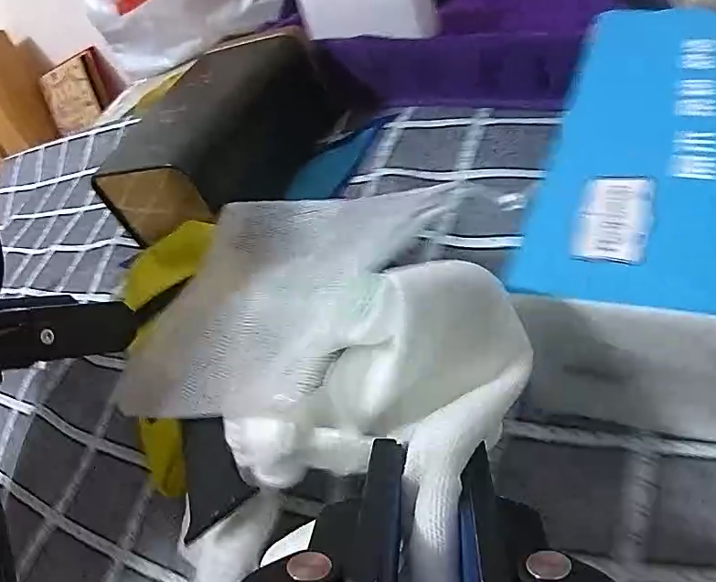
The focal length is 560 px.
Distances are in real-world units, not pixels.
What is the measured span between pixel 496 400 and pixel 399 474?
27 millimetres

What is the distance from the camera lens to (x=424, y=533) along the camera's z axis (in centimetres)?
9.4

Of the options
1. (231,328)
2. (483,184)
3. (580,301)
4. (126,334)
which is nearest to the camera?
(580,301)

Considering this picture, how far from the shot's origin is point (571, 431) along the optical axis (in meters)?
0.148

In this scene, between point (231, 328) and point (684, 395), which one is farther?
point (231, 328)

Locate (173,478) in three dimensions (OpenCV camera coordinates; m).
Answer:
(-0.068, 0.066, 0.187)

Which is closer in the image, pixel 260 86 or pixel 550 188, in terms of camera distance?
pixel 550 188

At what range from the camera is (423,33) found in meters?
0.325

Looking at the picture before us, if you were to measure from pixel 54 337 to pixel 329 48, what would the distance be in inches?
8.34

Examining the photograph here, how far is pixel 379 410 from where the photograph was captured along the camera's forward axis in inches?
4.65

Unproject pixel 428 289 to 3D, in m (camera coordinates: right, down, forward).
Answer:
(0.015, 0.000, 0.122)

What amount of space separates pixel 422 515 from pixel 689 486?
0.081 m

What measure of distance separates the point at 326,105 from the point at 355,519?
262mm

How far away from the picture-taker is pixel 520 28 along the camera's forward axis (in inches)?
12.47

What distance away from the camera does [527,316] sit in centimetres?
12.6

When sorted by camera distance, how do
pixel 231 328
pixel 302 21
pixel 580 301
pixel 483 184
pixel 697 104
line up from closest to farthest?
1. pixel 580 301
2. pixel 697 104
3. pixel 231 328
4. pixel 483 184
5. pixel 302 21

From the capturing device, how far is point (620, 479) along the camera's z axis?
0.438ft

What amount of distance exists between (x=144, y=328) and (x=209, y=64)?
16.8 cm

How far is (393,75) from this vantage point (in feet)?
0.943

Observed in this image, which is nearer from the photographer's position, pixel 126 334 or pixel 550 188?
pixel 550 188

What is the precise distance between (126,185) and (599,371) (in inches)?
8.94

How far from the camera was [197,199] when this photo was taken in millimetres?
244

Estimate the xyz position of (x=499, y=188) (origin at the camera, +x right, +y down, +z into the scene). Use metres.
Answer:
(0.060, -0.044, 0.231)
